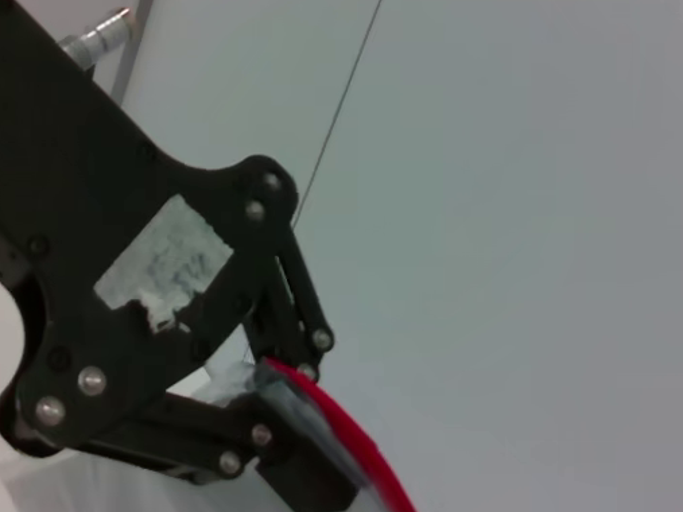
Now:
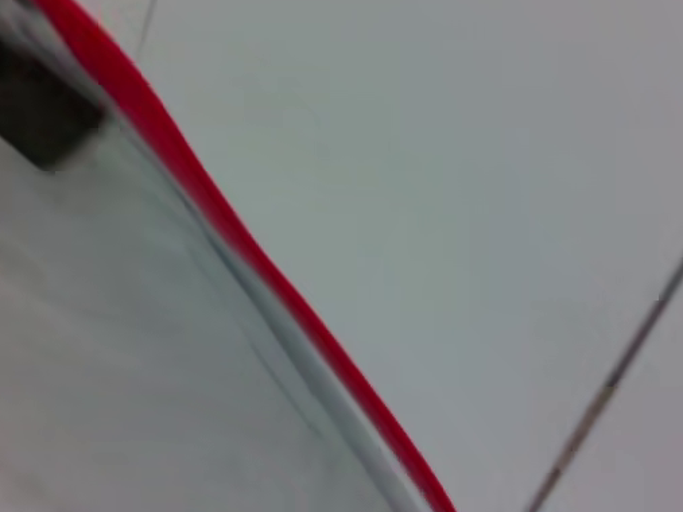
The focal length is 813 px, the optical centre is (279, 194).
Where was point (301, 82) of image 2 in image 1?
[449, 284]
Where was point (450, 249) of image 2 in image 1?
[602, 475]
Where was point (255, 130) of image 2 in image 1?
[400, 322]
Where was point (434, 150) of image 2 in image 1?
[586, 371]
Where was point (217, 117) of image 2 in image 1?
[363, 305]
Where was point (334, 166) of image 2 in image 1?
[481, 371]
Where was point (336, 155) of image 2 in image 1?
[483, 360]
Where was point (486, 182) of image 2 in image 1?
[642, 412]
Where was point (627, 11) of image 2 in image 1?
out of view
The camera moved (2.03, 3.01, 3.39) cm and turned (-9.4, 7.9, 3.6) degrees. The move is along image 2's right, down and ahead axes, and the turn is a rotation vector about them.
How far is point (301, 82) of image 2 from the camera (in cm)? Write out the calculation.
Match in image 1: (449, 284)
Lens distortion: small
Corrected for the turn = (449, 284) rotated by (9.4, -7.9, -3.6) degrees = (335, 143)
Parallax in y = 143 - 82 = 61 px
Pixels from centre = 143 - 194 = -51 px
Depth = (focal length * move down - pixels from centre * move ahead) / parallax = (813 * 3.01 - (-51) * 3.39) / 61 = (2447.13 - (-172.89)) / 61 = 2620.02 / 61 = 43.0 cm
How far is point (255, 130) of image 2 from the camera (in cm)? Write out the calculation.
Match in image 1: (400, 322)
Lens distortion: small
Corrected for the turn = (400, 322) rotated by (9.4, -7.9, -3.6) degrees = (290, 183)
Parallax in y = 183 - 130 = 53 px
Pixels from centre = 183 - 194 = -11 px
Depth = (focal length * move down - pixels from centre * move ahead) / parallax = (813 * 3.01 - (-11) * 3.39) / 53 = (2447.13 - (-37.29)) / 53 = 2484.42 / 53 = 46.9 cm
